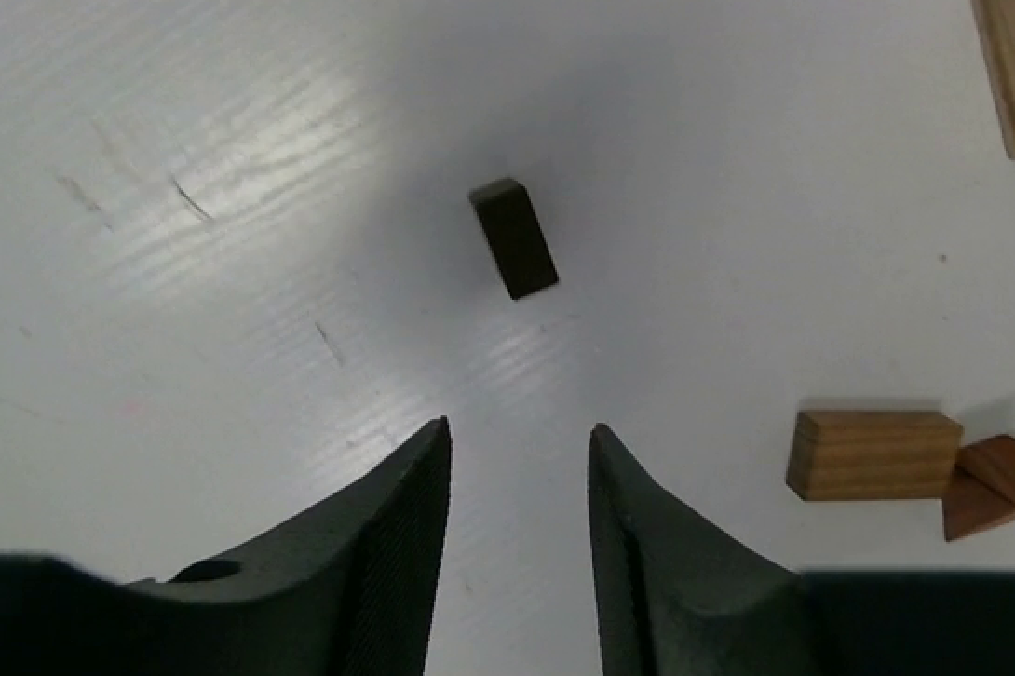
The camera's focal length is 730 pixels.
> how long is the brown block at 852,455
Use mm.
61 millimeters
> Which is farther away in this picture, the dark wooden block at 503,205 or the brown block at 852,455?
The brown block
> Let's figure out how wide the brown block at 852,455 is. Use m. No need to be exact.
0.03 meters
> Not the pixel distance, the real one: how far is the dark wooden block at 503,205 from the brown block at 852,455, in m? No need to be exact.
0.16 meters
